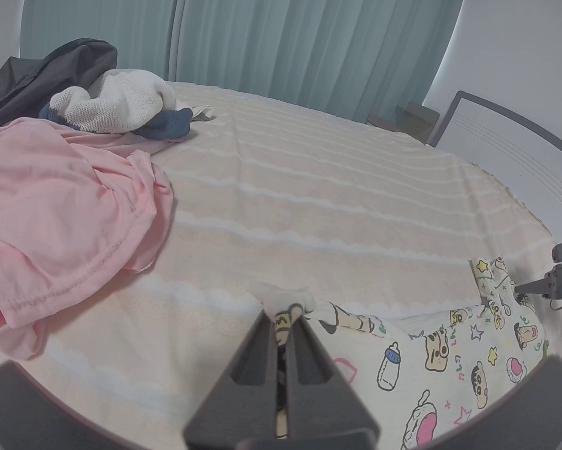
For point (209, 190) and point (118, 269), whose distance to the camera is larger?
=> Point (209, 190).
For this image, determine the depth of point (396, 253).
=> 23.3 centimeters.
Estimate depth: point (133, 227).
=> 12.8 centimeters.
